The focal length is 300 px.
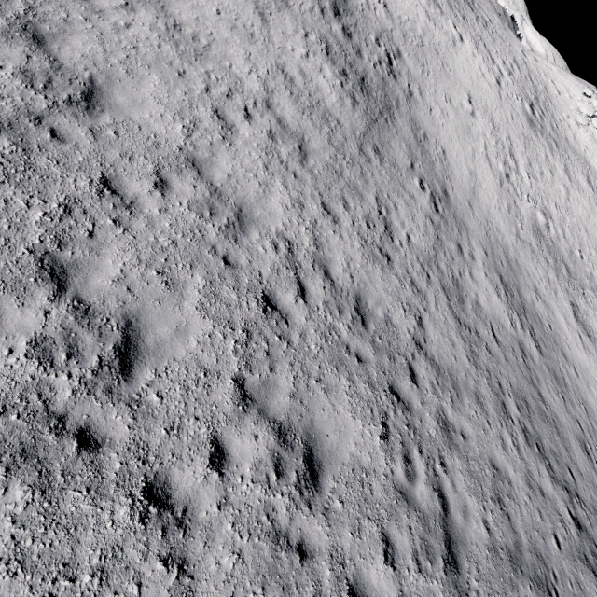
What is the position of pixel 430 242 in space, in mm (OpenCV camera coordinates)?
(5372, -2259, 12148)

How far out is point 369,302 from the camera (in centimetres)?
890

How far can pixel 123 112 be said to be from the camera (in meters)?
7.02

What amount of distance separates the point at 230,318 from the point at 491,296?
1214 cm

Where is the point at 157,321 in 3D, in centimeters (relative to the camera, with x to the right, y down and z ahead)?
(-264, 43, 558)

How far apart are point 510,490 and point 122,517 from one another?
1013cm

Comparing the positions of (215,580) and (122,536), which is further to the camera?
(215,580)

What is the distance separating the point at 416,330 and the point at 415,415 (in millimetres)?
2678

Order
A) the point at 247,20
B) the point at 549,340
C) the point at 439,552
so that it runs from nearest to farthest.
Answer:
the point at 439,552 → the point at 247,20 → the point at 549,340

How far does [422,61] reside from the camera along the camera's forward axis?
18203mm

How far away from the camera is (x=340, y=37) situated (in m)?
13.9

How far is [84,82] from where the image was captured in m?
6.79

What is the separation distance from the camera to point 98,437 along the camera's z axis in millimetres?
4496

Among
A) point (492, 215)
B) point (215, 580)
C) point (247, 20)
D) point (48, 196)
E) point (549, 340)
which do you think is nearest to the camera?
point (215, 580)

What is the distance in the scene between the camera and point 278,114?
9984 mm

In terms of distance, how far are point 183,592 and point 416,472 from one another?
17.7ft

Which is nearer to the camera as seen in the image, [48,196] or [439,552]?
[48,196]

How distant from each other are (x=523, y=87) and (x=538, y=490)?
33.6 meters

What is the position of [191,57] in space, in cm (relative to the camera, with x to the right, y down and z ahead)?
(-315, -712, 881)

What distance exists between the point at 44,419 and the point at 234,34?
1232cm

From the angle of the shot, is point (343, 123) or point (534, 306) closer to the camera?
point (343, 123)

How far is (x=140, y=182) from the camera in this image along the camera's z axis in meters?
6.55

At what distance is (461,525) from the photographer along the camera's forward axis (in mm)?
7285
